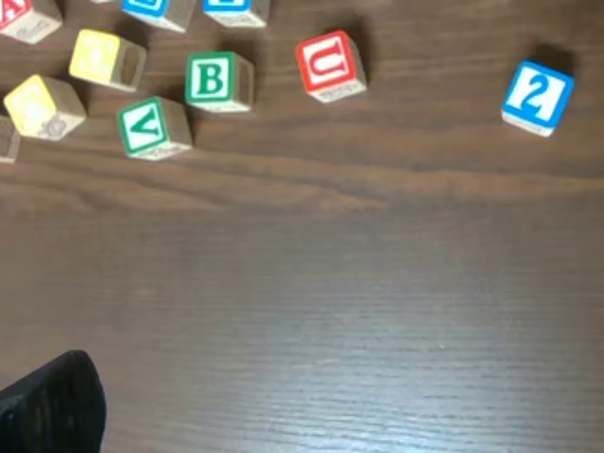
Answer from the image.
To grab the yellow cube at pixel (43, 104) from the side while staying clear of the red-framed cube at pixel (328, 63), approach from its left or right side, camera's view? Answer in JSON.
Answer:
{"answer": "left"}
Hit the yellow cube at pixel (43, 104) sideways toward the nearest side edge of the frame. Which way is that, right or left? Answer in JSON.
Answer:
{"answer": "left"}
